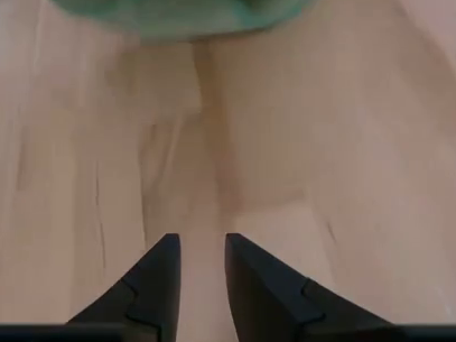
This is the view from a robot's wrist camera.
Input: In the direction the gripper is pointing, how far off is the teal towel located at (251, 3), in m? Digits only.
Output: 0.181
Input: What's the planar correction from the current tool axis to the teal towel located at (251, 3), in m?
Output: right 0.042, then up 0.084
